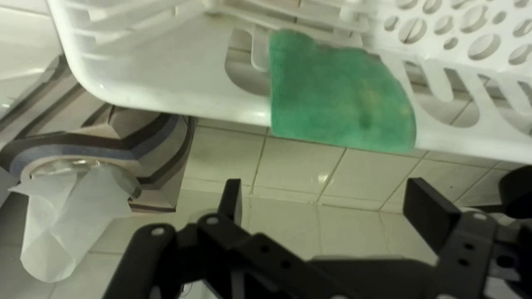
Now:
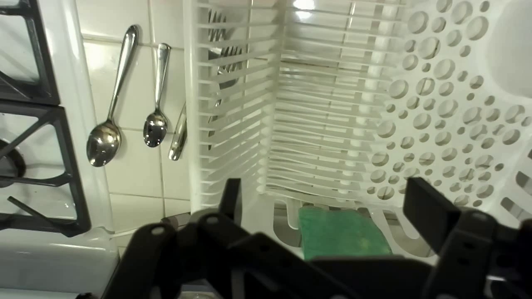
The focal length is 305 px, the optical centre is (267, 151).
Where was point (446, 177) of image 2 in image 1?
[517, 8]
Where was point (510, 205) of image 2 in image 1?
out of view
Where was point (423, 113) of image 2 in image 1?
out of view
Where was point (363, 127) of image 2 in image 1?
out of view
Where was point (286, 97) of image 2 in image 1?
out of view
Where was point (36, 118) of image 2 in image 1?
out of view
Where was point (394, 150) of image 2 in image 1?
out of view
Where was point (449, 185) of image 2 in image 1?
[515, 26]
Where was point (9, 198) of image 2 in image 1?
out of view
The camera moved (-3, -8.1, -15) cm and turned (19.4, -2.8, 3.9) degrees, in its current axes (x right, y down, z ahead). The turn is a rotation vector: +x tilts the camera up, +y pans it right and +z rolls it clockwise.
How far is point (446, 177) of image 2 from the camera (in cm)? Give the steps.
Match in image 1: (517, 8)
Lens distortion: small
Corrected for the turn = (517, 8) rotated by (-19.4, 2.8, -3.9) degrees = (509, 102)
Parallax in y = 102 - 177 = -75 px
Pixels from centre = 102 - 151 = -49 px
Depth = (focal length * move down - pixels from centre * move ahead) / parallax = (305 * (-8.1) - (-49) * (-15)) / (-75) = (-2470.5 - 735) / (-75) = -3205.5 / (-75) = 42.7 cm
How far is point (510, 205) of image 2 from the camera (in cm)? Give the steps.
Match in image 1: out of view, so can't triangulate
Estimated depth ≈ 42.2 cm
